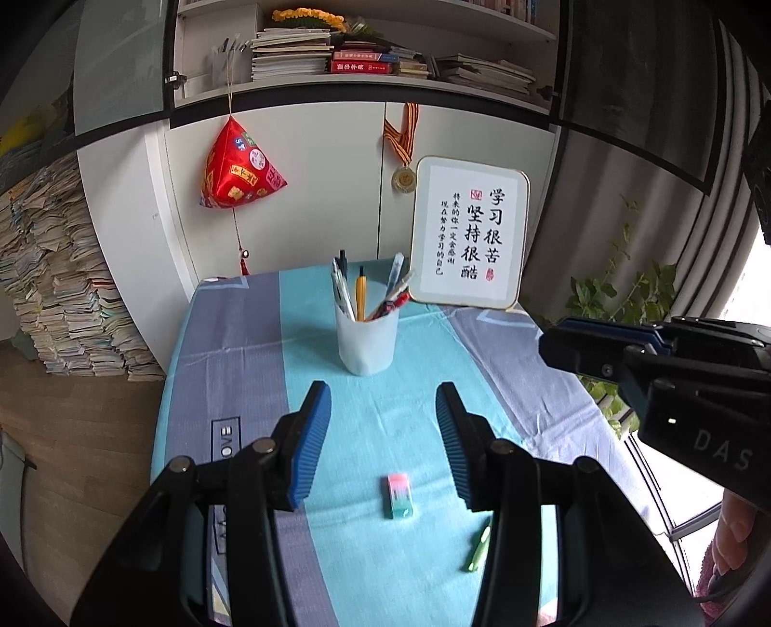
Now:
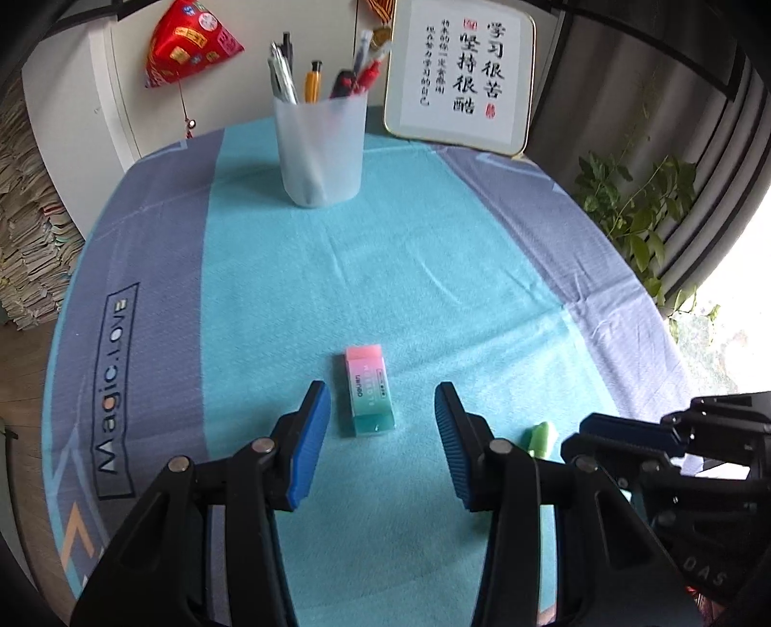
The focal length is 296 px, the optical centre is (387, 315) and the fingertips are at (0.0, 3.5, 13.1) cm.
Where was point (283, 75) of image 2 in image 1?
[343, 294]
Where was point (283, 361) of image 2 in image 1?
[351, 480]
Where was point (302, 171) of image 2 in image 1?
[356, 356]
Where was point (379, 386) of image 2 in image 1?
[406, 495]
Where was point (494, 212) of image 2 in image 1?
[484, 373]
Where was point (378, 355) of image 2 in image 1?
[406, 478]
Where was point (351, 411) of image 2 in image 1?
[391, 508]
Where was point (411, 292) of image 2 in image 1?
[425, 439]
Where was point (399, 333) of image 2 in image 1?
[417, 465]
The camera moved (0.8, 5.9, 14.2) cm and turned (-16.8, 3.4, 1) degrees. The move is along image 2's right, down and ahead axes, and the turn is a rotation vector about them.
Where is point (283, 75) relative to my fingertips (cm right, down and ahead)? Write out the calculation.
Same point in image 1: (343, 294)
Lens distortion: too large to triangulate
Depth ≈ 15.3 cm
Right of the camera ≈ -7.6 cm
Down from the camera ≈ -17.5 cm
From the fingertips = (right, down, depth) - fingertips = (-7.6, -17.5, 15.3) - (0.0, 3.5, 13.1) = (-7.6, -21.0, 2.2) cm
Between the fingers? no
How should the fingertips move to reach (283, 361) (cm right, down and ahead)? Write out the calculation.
Same point in image 1: (351, 480)
Lens distortion: significant, but it mostly cancels in the depth
Without the rotation = (351, 480) rotated by (16.8, -3.4, -1) degrees = (340, 381)
Shift in x = 340 - 283 = 57 px
Pixels from centre = 340 - 387 = -47 px
Depth = (focal length · move right - pixels from centre · move ahead) / shift = (296 · 0.8 - (-47) · 14.2) / 57 = (236.8 - (-667.4)) / 57 = 904.2 / 57 = 15.9 cm
Right of the camera ≈ -5.9 cm
Down from the camera ≈ 2.6 cm
From the fingertips = (right, down, depth) - fingertips = (-5.9, 2.6, 15.9) - (0.0, 3.5, 13.1) = (-5.9, -0.9, 2.8) cm
Between the fingers? no
